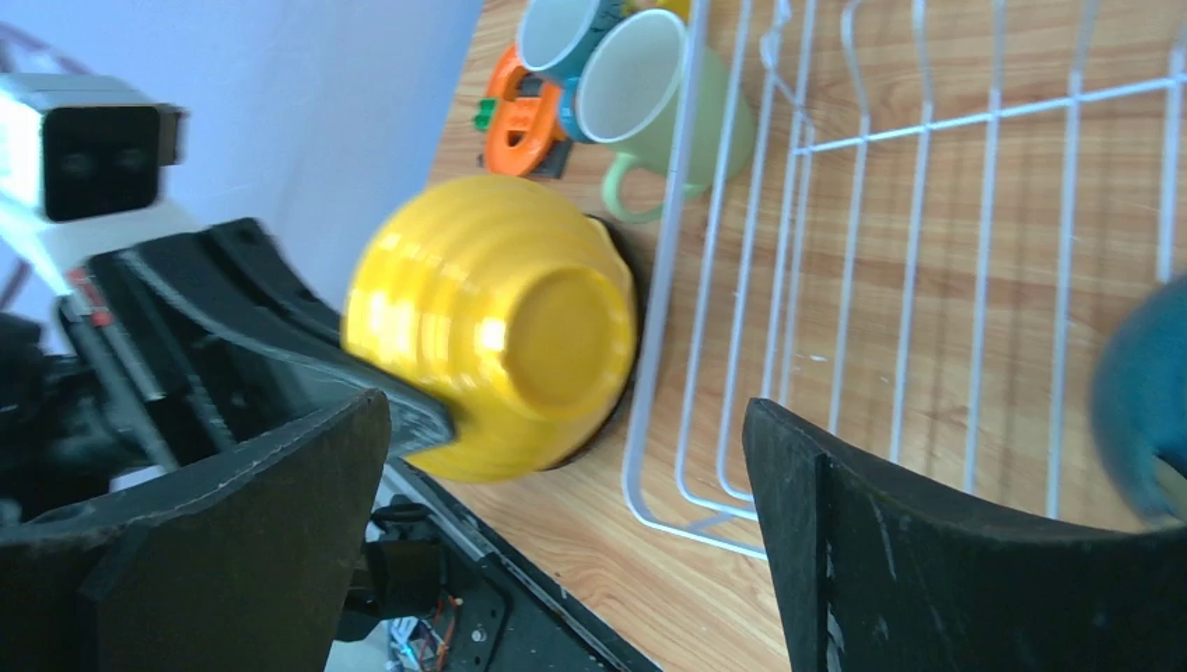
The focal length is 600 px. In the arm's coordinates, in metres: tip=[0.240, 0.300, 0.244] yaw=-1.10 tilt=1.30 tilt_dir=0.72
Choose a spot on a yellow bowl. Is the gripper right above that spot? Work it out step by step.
Yellow bowl: pixel (492, 315)
Spot straight below the gripper: (880, 469)
Gap right in the image ~ -0.044 m
Gap up in the image ~ 0.037 m
Image right, in the arm's axes = (cos(yaw), sin(yaw)) = (cos(-1.10), sin(-1.10)) = (0.454, -0.891)
Image up, in the arm's axes = (-sin(yaw), cos(yaw)) = (0.891, 0.454)
Move = gap right * image right + gap up * image up = -0.044 * (0.454, -0.891) + 0.037 * (0.891, 0.454) = (0.013, 0.056) m
Goal = tip + move = (0.240, 0.300) + (0.013, 0.056) = (0.253, 0.356) m
Distance to move = sqrt(0.013**2 + 0.056**2) = 0.057 m
Lined up (within 0.02 m)? 0.057 >= 0.02, so no
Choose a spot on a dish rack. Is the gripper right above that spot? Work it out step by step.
Dish rack: pixel (966, 262)
Spot straight below the gripper: (880, 469)
Gap right in the image ~ 0.057 m
Gap up in the image ~ 0.097 m
Image right, in the arm's axes = (cos(yaw), sin(yaw)) = (cos(-1.10), sin(-1.10)) = (0.454, -0.891)
Image up, in the arm's axes = (-sin(yaw), cos(yaw)) = (0.891, 0.454)
Move = gap right * image right + gap up * image up = 0.057 * (0.454, -0.891) + 0.097 * (0.891, 0.454) = (0.112, -0.007) m
Goal = tip + move = (0.240, 0.300) + (0.112, -0.007) = (0.352, 0.293) m
Distance to move = sqrt(0.112**2 + (-0.007)**2) = 0.112 m
Lined up (within 0.02 m)? 0.112 >= 0.02, so no
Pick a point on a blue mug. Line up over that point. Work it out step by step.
Blue mug: pixel (566, 27)
Spot straight below the gripper: (880, 469)
Gap right in the image ~ -0.131 m
Gap up in the image ~ 0.305 m
Image right, in the arm's axes = (cos(yaw), sin(yaw)) = (cos(-1.10), sin(-1.10)) = (0.454, -0.891)
Image up, in the arm's axes = (-sin(yaw), cos(yaw)) = (0.891, 0.454)
Move = gap right * image right + gap up * image up = -0.131 * (0.454, -0.891) + 0.305 * (0.891, 0.454) = (0.212, 0.255) m
Goal = tip + move = (0.240, 0.300) + (0.212, 0.255) = (0.452, 0.555) m
Distance to move = sqrt(0.212**2 + 0.255**2) = 0.332 m
Already lined up (within 0.02 m)? 0.332 >= 0.02, so no
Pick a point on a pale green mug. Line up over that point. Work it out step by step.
Pale green mug: pixel (631, 77)
Spot straight below the gripper: (880, 469)
Gap right in the image ~ -0.084 m
Gap up in the image ~ 0.241 m
Image right, in the arm's axes = (cos(yaw), sin(yaw)) = (cos(-1.10), sin(-1.10)) = (0.454, -0.891)
Image up, in the arm's axes = (-sin(yaw), cos(yaw)) = (0.891, 0.454)
Move = gap right * image right + gap up * image up = -0.084 * (0.454, -0.891) + 0.241 * (0.891, 0.454) = (0.177, 0.184) m
Goal = tip + move = (0.240, 0.300) + (0.177, 0.184) = (0.417, 0.484) m
Distance to move = sqrt(0.177**2 + 0.184**2) = 0.255 m
Already lined up (within 0.02 m)? 0.255 >= 0.02, so no
